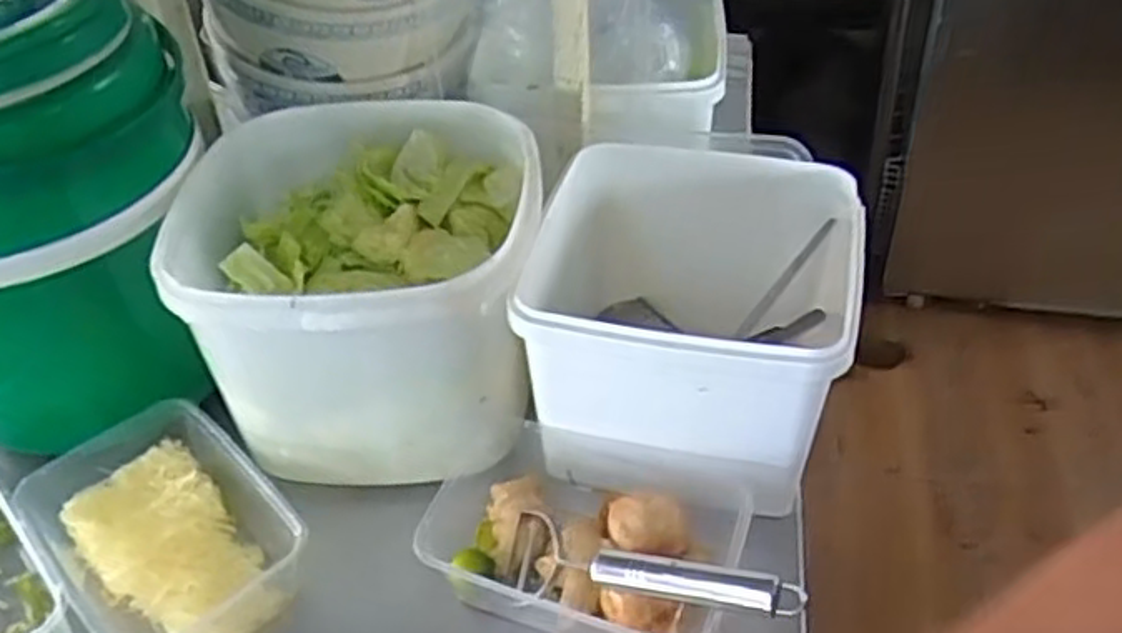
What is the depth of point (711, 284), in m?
0.558
